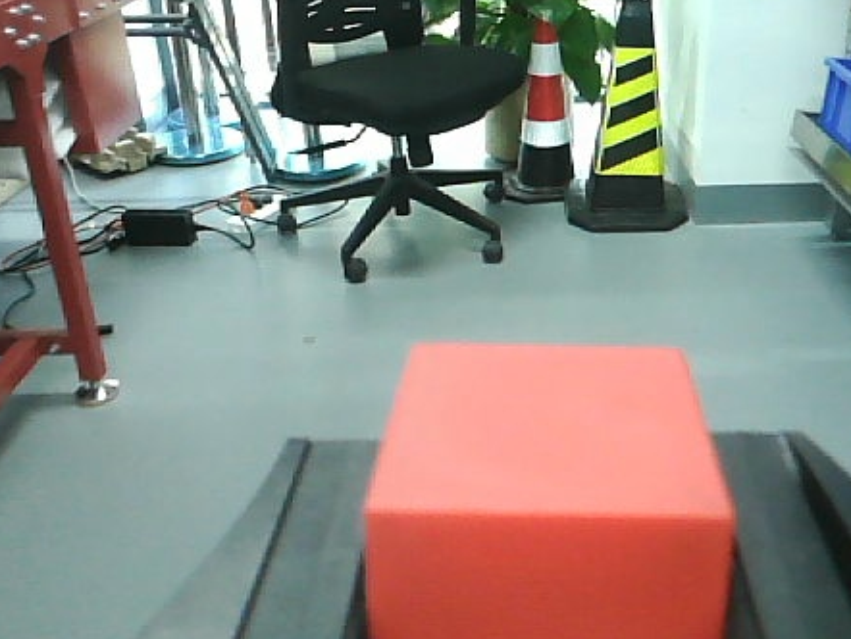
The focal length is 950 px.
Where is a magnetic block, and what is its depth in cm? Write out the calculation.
Position in the image: (553, 512)
Edges: (366, 538), (732, 538)
Apparent span = 732 − 366 = 366 px
True span ≈ 3.1 cm
Depth = focal length × true span / apparent span = 950 × 3.1 / 366 = 8.0 cm
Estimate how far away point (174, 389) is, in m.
1.920
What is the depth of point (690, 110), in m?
2.594
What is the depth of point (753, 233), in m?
2.545
